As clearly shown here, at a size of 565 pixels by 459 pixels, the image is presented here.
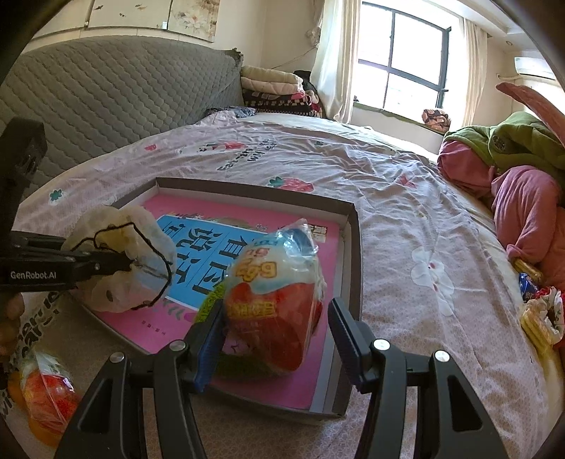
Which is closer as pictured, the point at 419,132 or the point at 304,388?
the point at 304,388

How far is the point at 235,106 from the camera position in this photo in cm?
130.1

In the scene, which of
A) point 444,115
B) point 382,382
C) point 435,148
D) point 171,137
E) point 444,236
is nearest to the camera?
point 382,382

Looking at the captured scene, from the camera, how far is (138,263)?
0.421 ft

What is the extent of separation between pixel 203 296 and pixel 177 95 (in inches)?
45.82

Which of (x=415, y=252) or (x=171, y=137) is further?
(x=171, y=137)

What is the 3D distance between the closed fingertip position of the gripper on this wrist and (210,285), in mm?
73

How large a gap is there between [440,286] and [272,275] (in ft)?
0.67

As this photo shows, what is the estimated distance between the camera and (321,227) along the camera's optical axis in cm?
24.6

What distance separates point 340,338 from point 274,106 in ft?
6.14

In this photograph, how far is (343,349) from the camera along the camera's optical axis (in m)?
0.09

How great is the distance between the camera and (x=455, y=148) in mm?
545

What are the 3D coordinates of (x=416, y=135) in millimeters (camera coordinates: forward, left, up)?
(2048, -1699, 1392)

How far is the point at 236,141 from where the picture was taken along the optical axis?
550 millimetres

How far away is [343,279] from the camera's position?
0.591 ft

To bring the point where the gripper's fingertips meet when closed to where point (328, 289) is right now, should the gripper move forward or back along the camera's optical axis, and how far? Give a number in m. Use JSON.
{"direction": "forward", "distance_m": 0.045}

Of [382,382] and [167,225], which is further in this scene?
[167,225]

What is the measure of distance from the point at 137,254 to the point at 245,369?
10.5 cm

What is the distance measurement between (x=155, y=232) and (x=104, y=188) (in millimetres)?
319

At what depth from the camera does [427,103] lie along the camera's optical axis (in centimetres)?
212.0

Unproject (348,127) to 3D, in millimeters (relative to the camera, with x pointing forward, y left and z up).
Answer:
(1170, -429, 754)

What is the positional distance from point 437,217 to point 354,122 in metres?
2.48

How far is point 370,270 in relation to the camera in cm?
20.4

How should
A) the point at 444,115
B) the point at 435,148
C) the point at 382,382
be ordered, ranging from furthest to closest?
1. the point at 435,148
2. the point at 444,115
3. the point at 382,382

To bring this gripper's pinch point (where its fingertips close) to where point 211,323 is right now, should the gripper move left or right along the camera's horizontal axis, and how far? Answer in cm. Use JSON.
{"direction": "left", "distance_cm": 3.2}

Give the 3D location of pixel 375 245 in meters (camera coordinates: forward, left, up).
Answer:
(0.239, -0.111, 0.002)

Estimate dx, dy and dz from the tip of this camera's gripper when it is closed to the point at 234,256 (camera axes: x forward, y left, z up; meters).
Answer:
(0.072, 0.045, 0.028)
